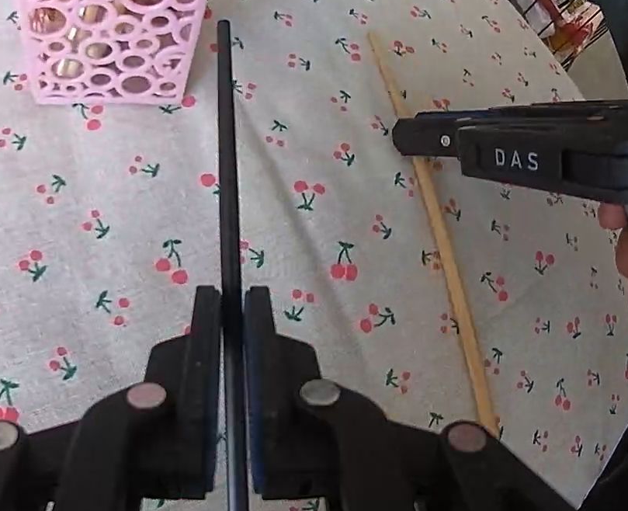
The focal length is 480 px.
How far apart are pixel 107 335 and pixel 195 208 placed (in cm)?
6.3

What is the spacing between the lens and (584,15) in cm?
43.4

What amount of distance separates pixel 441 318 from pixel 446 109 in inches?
4.98

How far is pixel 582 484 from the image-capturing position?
0.735 feet

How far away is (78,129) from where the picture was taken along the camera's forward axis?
0.181 meters

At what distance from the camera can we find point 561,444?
0.224 m

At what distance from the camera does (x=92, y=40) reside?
0.149 m

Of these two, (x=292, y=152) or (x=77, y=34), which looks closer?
(x=77, y=34)

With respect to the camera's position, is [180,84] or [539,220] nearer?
[180,84]

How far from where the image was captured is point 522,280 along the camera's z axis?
244 mm

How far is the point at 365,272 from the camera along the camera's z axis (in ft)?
0.700

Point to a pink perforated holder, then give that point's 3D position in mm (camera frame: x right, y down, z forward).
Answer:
(116, 4), at (-66, -86, 137)

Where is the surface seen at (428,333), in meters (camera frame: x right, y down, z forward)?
(0.053, 0.037, 0.216)

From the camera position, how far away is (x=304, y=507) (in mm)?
172

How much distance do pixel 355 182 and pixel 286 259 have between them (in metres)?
0.055

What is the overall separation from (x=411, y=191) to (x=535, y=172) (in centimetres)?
9.7

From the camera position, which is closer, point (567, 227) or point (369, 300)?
point (369, 300)

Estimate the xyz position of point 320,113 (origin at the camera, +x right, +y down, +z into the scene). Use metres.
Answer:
(0.004, -0.070, 0.232)

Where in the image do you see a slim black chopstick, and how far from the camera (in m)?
(227, 159), 0.138 m
